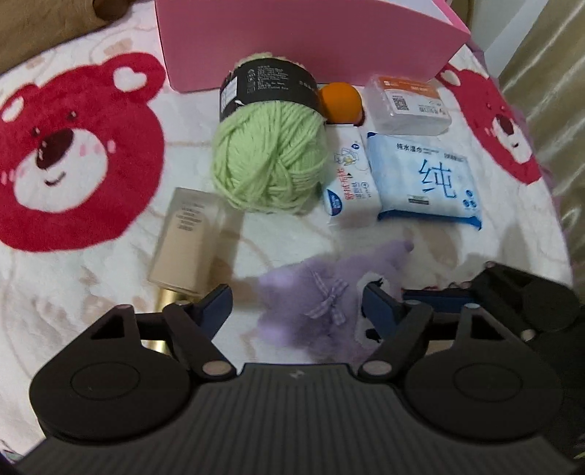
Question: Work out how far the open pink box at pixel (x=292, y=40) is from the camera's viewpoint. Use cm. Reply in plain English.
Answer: From where the picture was taken, the open pink box at pixel (x=292, y=40) is about 18.3 centimeters away.

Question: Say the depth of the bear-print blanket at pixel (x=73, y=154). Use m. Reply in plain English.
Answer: From the lens, the bear-print blanket at pixel (x=73, y=154) is about 0.171 meters away.

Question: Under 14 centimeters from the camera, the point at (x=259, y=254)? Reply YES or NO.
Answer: NO

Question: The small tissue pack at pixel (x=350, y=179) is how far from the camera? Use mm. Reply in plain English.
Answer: The small tissue pack at pixel (x=350, y=179) lies at roughly 205 millimeters from the camera.

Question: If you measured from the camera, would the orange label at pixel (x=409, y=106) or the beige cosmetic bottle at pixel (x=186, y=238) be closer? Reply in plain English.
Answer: Of the orange label at pixel (x=409, y=106) and the beige cosmetic bottle at pixel (x=186, y=238), the lower depth value goes to the beige cosmetic bottle.

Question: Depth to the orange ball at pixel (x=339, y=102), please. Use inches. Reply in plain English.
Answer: Seen from the camera, the orange ball at pixel (x=339, y=102) lies at a depth of 8.2 inches.

